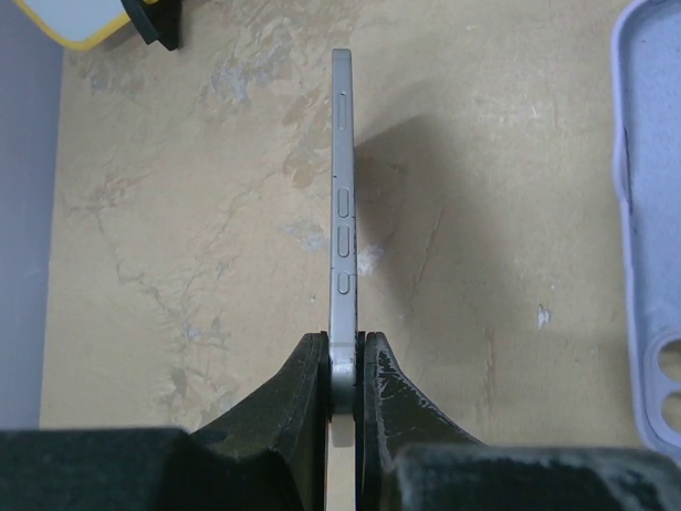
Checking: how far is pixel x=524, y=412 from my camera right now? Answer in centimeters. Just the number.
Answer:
18.8
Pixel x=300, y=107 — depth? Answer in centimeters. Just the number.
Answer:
26.8
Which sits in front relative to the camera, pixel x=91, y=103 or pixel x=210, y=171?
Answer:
pixel x=210, y=171
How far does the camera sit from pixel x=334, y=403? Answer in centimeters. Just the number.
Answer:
11.7
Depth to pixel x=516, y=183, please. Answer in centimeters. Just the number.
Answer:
19.5
